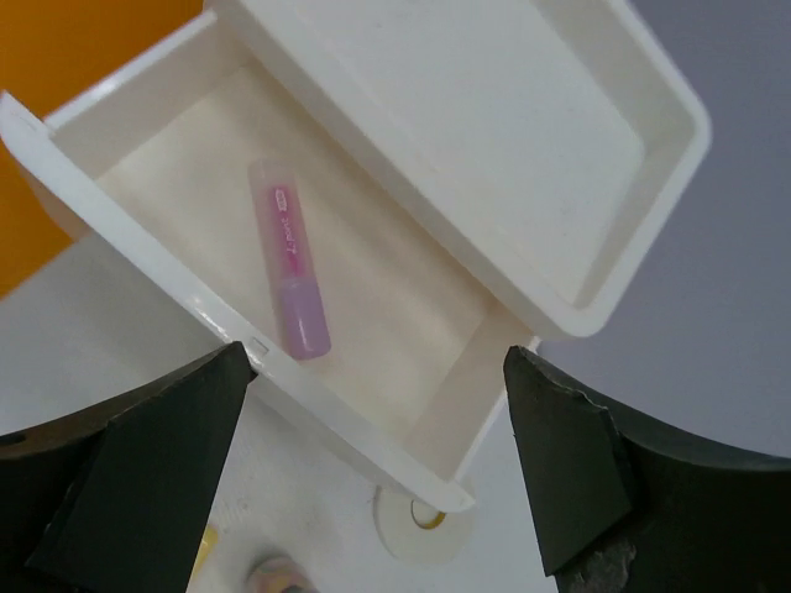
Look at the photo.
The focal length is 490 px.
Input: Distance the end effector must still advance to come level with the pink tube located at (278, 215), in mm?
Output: 130
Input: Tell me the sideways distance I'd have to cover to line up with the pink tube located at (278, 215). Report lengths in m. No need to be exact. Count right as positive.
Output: -0.06
